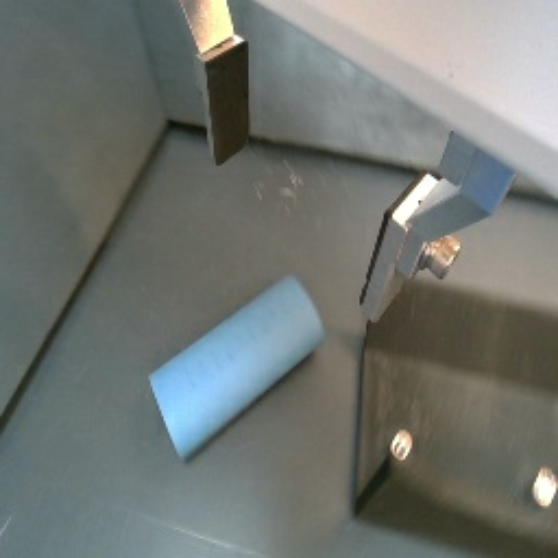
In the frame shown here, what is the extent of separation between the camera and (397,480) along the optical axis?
0.129 m

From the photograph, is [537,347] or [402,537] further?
[537,347]

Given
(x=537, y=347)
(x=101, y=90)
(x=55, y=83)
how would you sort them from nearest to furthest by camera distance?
1. (x=537, y=347)
2. (x=55, y=83)
3. (x=101, y=90)

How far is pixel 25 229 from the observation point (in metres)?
0.225

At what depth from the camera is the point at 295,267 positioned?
264mm

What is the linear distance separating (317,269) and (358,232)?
4.7 centimetres

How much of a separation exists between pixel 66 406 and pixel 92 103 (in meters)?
0.182

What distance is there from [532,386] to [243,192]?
0.235 metres

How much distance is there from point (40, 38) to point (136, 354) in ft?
0.638

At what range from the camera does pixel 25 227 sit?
0.739 ft

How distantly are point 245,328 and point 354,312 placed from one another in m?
0.085

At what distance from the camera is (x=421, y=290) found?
21.2 cm

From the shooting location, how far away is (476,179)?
3.49 inches

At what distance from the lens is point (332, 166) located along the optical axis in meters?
0.319

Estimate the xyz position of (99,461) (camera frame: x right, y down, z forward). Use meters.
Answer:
(-0.100, 0.078, 0.196)

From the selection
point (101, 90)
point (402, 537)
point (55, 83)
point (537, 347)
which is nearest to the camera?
point (402, 537)

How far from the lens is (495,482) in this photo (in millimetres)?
186

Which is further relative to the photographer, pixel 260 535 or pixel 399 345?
pixel 399 345

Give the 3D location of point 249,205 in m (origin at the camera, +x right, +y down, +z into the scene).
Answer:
(-0.020, -0.049, 0.294)

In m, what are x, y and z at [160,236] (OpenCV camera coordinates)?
(-0.091, -0.027, 0.277)

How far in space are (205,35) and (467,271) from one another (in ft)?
0.763

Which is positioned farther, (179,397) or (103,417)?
(103,417)

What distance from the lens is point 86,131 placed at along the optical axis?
0.269 m
